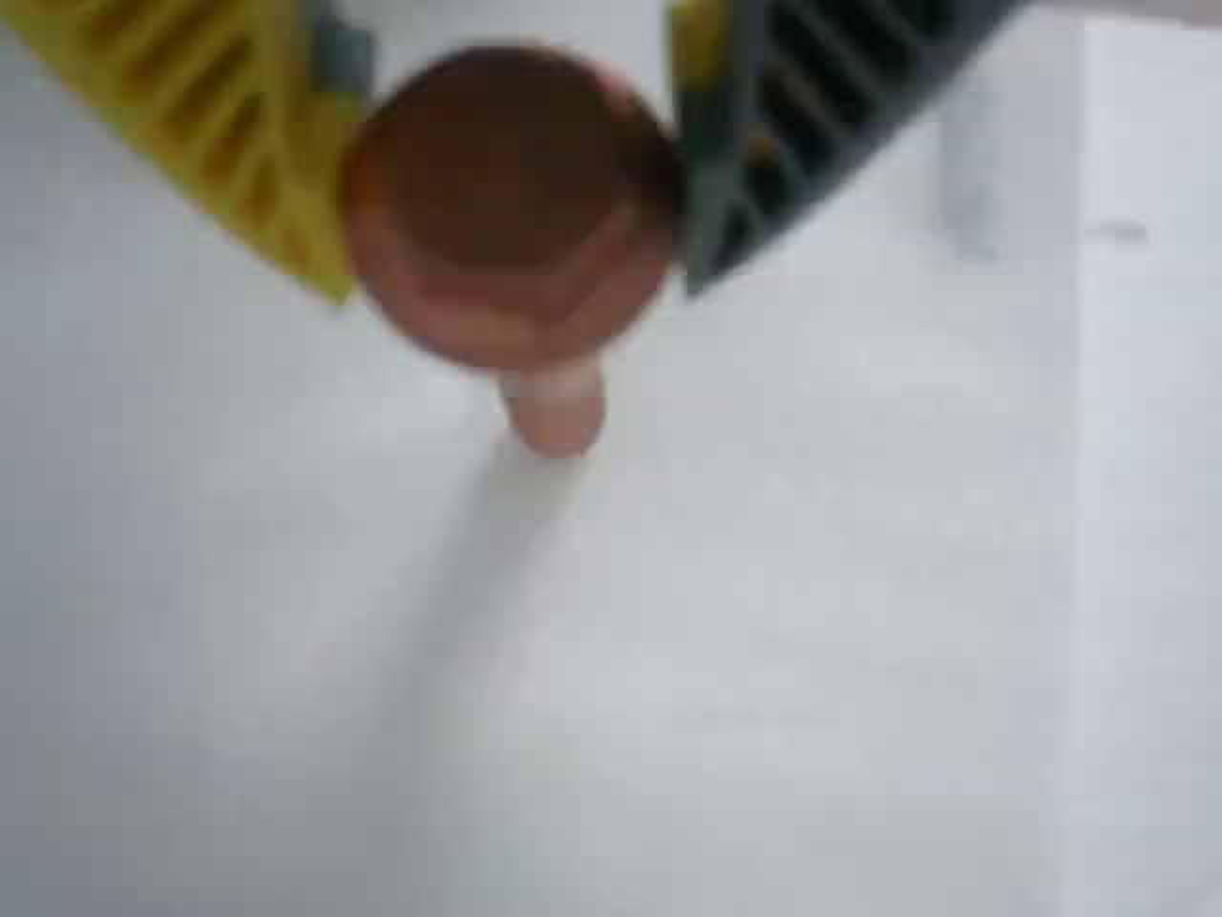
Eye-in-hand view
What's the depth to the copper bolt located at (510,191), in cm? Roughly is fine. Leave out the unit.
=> 8
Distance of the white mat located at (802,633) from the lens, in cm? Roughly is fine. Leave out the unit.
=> 20
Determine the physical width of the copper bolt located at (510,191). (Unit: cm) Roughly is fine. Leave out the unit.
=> 3
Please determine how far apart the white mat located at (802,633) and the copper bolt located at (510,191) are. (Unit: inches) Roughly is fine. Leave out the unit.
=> 6
